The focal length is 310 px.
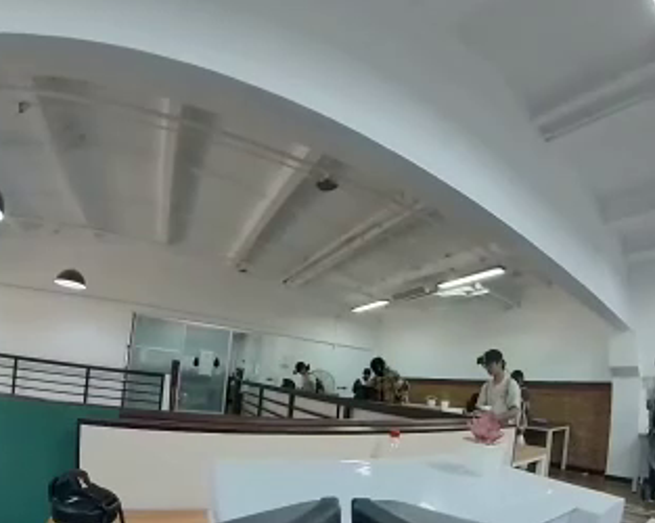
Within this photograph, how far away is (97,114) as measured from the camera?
2.987 meters

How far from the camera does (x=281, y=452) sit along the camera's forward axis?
0.760 m

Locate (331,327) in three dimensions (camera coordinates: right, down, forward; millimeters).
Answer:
(74, 1196, 5688)

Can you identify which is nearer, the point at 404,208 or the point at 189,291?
the point at 404,208

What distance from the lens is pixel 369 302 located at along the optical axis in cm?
604.9

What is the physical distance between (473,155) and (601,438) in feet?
13.824

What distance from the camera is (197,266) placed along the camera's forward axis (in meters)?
5.781

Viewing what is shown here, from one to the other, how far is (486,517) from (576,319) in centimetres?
517.8

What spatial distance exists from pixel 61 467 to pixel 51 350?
5.997m

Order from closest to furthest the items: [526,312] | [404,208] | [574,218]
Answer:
[574,218] < [404,208] < [526,312]

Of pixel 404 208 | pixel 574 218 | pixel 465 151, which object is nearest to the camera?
pixel 465 151

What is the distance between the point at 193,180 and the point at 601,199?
16.546 ft

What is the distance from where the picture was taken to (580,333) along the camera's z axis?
3.811m

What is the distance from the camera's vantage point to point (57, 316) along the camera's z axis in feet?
15.479

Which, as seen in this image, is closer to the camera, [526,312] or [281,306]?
[526,312]

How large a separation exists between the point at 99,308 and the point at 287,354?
11.921ft

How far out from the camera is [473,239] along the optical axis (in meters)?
4.404

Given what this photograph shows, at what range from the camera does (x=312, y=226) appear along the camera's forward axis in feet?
16.328

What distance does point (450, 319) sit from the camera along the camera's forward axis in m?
5.398

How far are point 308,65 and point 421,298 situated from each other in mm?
5031

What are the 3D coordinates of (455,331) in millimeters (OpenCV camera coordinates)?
(2281, 1176, 5259)

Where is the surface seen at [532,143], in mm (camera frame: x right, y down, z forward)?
(1632, -1045, 2345)

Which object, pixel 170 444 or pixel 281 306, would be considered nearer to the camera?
pixel 170 444
